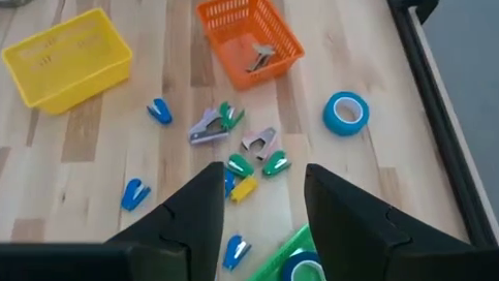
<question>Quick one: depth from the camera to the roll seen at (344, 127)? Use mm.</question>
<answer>Around 472 mm.</answer>
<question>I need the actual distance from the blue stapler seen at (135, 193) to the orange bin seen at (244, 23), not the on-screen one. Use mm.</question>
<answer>The distance is about 330 mm.</answer>
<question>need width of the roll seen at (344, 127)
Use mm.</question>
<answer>My estimate is 61 mm.</answer>
